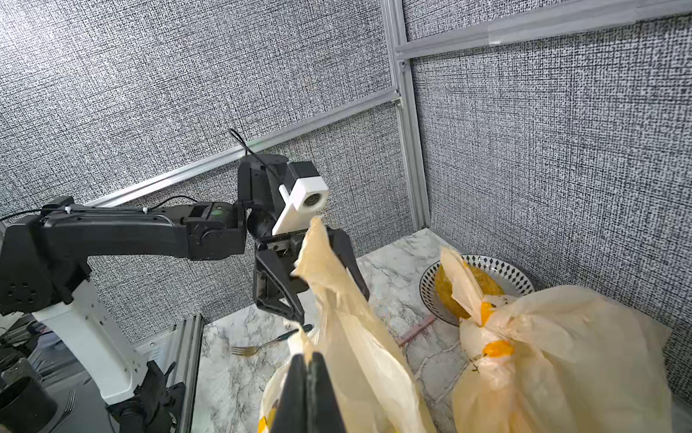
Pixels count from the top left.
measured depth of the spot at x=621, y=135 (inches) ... 17.2
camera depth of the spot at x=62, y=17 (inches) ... 19.6
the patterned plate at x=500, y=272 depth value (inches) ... 26.9
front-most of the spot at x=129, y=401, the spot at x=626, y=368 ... spot at x=626, y=368
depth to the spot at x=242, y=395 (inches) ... 23.0
